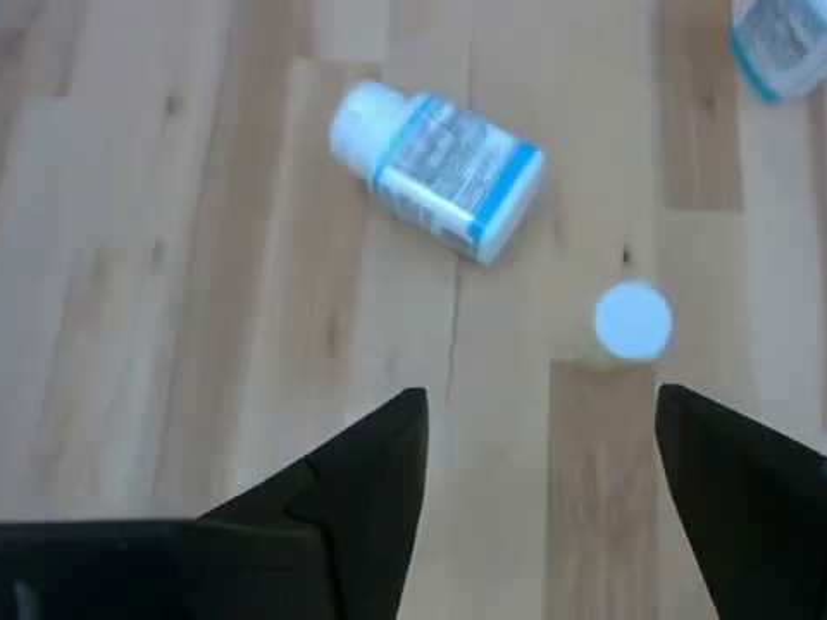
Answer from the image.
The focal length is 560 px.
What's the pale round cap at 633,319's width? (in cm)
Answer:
2.6 centimeters, roughly.
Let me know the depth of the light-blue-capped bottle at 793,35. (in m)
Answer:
I'd estimate 0.240 meters.
